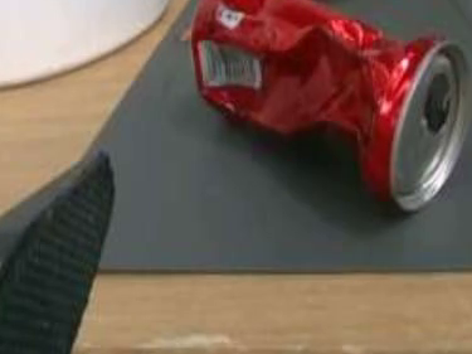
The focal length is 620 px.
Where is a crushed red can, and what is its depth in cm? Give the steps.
Pixel: (285, 63)
Endpoints: (200, 2), (461, 145)
Size in the image = √((461 - 200)² + (145 - 2)²) = 298 px
Physical size ≈ 13.2 cm
Distance from the camera = focal length · physical size / size in the image = 620 · 13.2 / 298 = 27.5 cm
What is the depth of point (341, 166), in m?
0.269
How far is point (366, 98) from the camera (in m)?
0.224
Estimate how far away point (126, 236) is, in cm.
25.1
